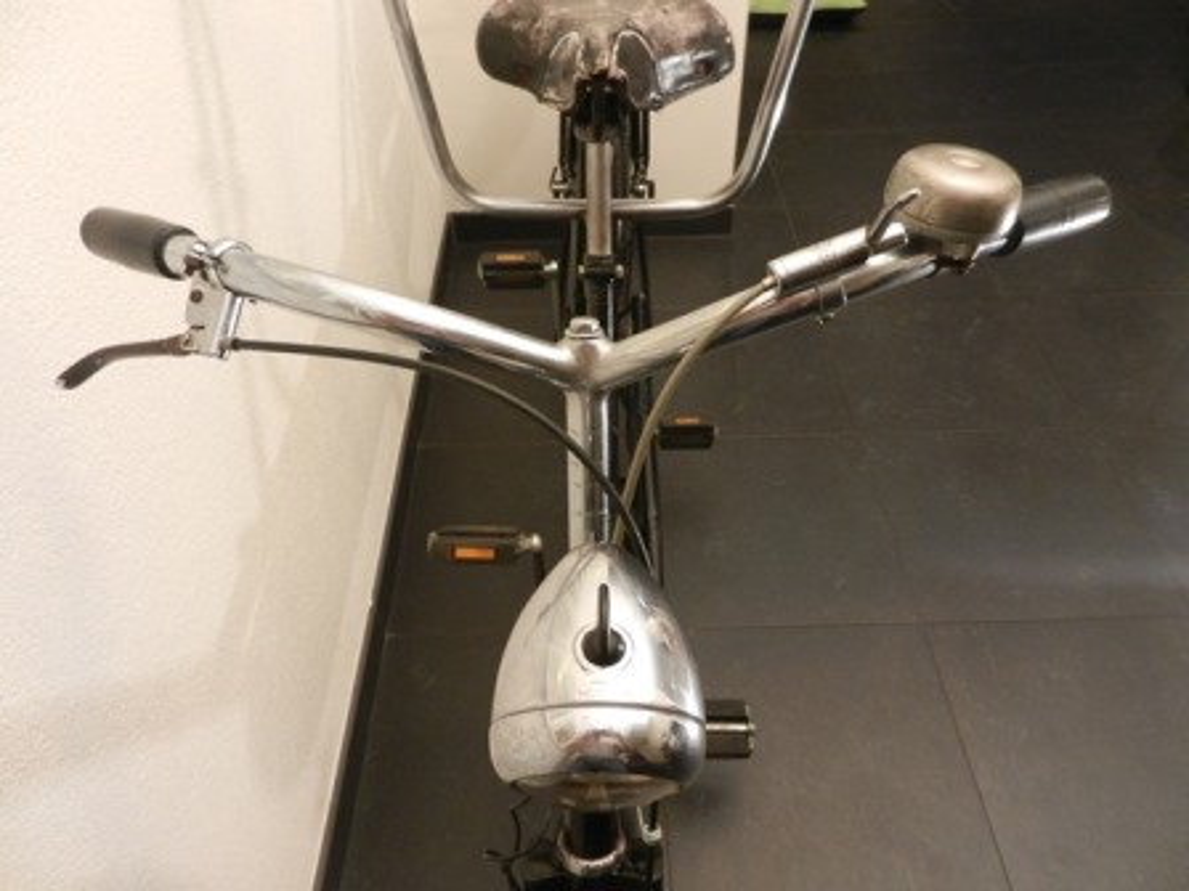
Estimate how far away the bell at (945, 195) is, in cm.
43.2
